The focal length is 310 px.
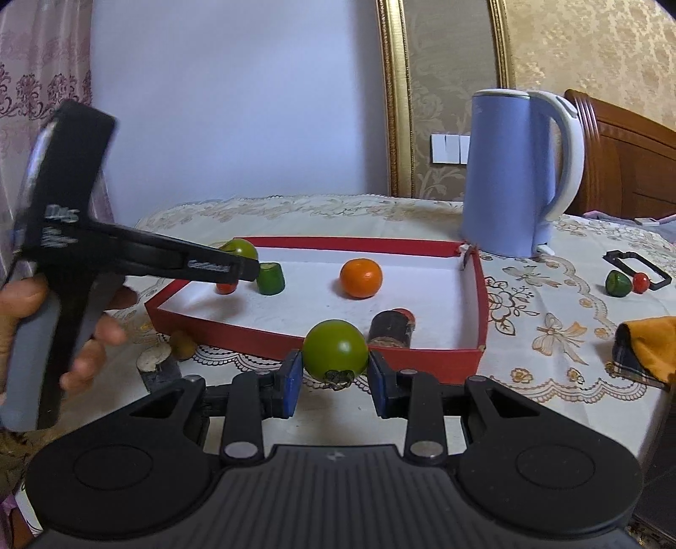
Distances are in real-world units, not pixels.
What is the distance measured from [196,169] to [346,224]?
31.68 inches

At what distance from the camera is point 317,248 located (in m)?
0.399

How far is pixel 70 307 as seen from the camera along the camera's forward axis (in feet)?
0.392

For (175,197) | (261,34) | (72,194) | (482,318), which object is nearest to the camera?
(72,194)

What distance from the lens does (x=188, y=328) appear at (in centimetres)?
26.7

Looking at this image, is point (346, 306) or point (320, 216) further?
point (320, 216)

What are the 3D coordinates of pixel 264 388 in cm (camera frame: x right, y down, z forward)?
(-2.2, 3.4, 9.5)

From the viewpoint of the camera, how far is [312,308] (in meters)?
0.314

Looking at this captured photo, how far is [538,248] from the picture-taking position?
366mm

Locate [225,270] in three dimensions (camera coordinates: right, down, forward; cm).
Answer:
(-6.1, -0.7, 17.0)

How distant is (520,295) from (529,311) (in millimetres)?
30

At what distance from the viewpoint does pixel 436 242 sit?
35.3cm

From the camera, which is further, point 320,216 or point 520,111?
point 320,216

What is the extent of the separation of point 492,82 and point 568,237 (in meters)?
0.594

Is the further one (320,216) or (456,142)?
(456,142)

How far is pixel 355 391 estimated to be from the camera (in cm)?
21.7

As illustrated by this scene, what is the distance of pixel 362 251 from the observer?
0.383 metres

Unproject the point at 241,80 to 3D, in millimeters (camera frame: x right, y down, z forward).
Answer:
(-319, -691, 887)

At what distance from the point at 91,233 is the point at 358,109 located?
972mm

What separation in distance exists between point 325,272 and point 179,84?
105.4 centimetres

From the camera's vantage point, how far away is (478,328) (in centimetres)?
23.3

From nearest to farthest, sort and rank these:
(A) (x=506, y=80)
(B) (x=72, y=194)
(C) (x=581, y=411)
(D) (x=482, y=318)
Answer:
1. (B) (x=72, y=194)
2. (C) (x=581, y=411)
3. (D) (x=482, y=318)
4. (A) (x=506, y=80)

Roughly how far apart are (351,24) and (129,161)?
3.316 ft
